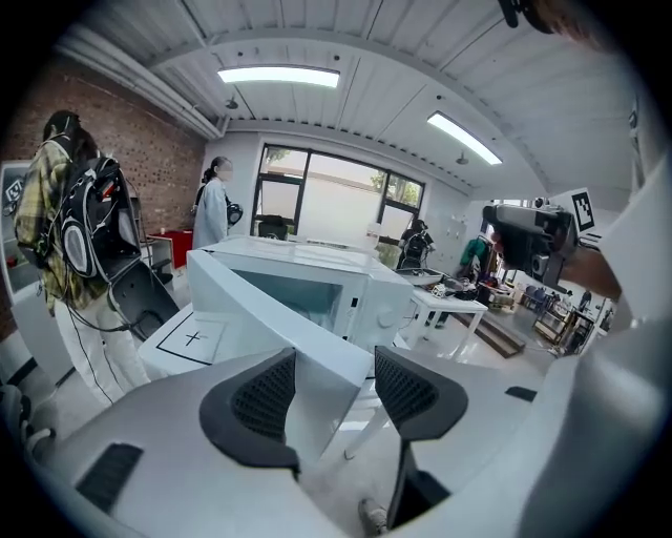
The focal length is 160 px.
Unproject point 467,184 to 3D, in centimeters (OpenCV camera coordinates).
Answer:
(324.3, -213.2, 295.5)

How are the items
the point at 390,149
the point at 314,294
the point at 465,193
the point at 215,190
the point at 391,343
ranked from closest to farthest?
the point at 391,343 < the point at 314,294 < the point at 215,190 < the point at 390,149 < the point at 465,193

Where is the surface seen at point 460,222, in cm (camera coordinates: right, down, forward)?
(269.1, -105.2, 284.4)

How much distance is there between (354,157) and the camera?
2.82 metres

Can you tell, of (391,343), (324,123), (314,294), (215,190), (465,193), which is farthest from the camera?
(465,193)

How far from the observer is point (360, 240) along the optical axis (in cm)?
349.3

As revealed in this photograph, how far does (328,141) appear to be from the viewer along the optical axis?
2.54 m

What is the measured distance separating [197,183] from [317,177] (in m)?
2.46

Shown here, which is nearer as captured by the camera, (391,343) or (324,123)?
(391,343)

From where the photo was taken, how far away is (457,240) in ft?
9.73

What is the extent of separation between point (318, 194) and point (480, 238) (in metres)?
4.14

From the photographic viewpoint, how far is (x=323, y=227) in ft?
10.82

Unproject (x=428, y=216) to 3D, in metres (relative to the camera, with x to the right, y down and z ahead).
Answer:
(1.974, -1.147, 3.005)

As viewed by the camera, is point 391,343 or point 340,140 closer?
point 391,343

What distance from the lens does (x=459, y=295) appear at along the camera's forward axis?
129.6cm

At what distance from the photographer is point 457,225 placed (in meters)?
2.85

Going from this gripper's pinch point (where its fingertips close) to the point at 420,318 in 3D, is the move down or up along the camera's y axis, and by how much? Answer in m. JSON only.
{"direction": "down", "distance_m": 0.330}

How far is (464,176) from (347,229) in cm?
299.5

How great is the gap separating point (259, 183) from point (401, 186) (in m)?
3.06

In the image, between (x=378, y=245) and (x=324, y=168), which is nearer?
(x=324, y=168)

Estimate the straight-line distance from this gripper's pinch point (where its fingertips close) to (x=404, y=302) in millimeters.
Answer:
239

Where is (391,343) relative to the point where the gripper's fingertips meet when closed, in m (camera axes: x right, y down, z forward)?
(0.119, 0.115, 0.228)

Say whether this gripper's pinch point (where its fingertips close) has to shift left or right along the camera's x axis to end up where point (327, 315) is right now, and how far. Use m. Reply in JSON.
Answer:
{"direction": "left", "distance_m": 0.038}

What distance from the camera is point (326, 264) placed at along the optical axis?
340 millimetres

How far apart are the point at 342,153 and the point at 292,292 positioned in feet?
10.89

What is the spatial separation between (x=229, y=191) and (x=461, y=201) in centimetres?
523.7

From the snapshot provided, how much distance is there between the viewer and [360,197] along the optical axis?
318.5 centimetres
